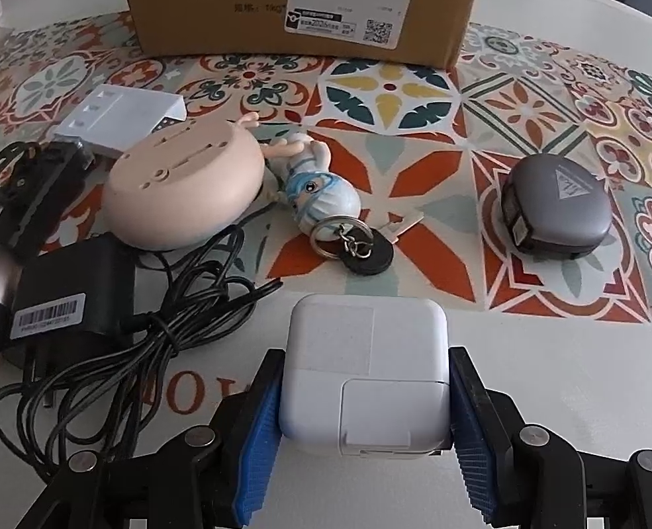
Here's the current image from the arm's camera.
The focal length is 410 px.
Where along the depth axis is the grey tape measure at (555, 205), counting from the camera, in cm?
It's about 15.1 centimetres away.
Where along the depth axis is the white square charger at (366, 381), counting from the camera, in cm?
It's about 9.9 centimetres away.
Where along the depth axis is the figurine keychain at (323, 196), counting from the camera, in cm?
It's about 15.2 centimetres away.
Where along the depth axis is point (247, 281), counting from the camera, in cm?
It's about 15.8 centimetres away.
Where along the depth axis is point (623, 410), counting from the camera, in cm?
It's about 12.7 centimetres away.
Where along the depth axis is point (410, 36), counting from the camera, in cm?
It's about 22.6 centimetres away.
